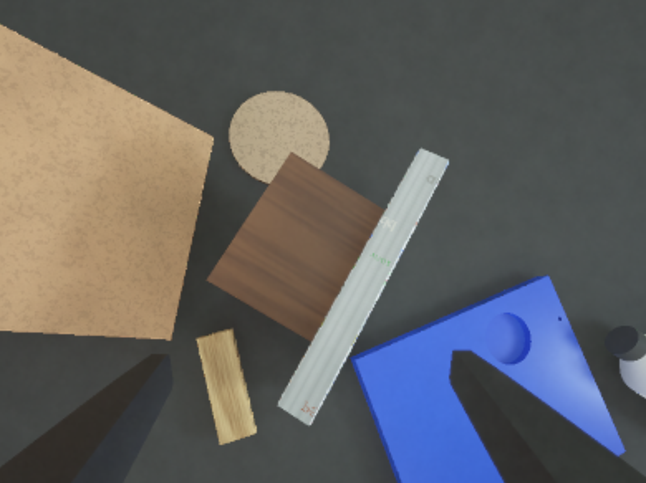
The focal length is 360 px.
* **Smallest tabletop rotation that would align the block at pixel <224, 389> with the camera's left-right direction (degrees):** 75°
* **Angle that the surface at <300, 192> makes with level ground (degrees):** 0°
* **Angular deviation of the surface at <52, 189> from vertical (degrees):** 52°
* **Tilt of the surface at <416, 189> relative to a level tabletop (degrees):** 16°
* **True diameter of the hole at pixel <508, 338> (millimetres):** 47 mm
